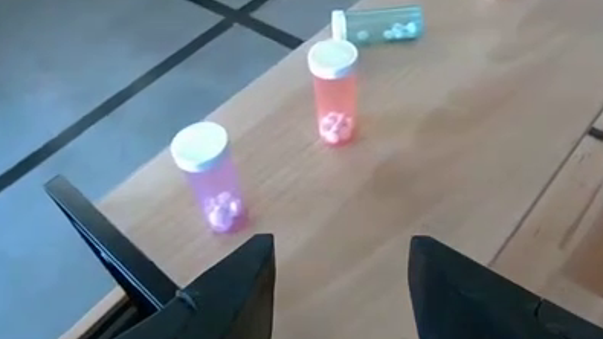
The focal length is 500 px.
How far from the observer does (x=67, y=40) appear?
2.163 meters

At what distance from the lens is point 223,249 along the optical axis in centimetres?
26.3

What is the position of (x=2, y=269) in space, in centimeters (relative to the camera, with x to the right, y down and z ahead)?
(-87.4, 29.3, 143.8)

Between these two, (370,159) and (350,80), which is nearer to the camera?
(350,80)

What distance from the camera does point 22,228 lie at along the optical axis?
152.8 cm

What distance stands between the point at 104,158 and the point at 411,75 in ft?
5.029

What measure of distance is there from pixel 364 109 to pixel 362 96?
0.039 feet

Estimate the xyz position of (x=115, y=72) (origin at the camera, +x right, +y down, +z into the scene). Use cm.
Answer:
(-74.5, -38.7, 198.5)

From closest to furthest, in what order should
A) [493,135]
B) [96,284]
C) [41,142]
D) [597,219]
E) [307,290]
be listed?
[307,290]
[493,135]
[597,219]
[96,284]
[41,142]

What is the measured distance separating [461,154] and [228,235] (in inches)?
5.56

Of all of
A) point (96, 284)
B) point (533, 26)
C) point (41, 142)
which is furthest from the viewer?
point (41, 142)

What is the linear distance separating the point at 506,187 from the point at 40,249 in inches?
59.39

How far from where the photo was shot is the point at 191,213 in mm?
280

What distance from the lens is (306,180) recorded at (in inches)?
11.27

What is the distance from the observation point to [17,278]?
4.637 feet

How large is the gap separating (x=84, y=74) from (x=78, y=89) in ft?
0.311

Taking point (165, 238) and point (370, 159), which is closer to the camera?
point (165, 238)

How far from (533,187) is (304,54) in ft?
0.603

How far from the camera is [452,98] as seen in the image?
31.7 cm

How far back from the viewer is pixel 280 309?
0.237 meters

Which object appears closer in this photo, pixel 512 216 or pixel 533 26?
pixel 512 216

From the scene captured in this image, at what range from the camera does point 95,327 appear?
0.363m

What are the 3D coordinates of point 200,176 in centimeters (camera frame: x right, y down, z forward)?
(-4.7, 0.3, 23.0)
